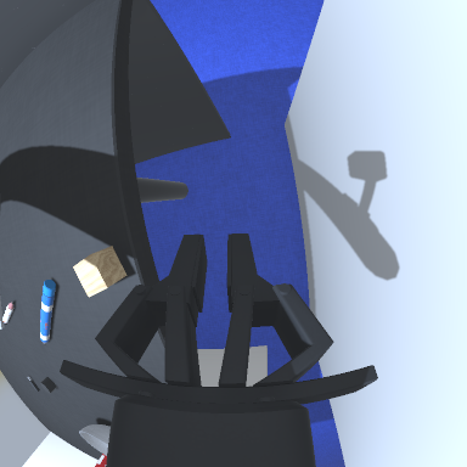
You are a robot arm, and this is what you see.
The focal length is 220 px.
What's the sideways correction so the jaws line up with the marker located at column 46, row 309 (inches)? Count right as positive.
-8.7
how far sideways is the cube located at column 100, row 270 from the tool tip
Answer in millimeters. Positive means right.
-92
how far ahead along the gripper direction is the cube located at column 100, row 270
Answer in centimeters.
0.8
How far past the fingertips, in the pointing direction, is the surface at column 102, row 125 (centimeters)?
8.6
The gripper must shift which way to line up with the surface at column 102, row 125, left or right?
left
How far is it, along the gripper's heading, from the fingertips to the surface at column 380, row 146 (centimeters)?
17.1
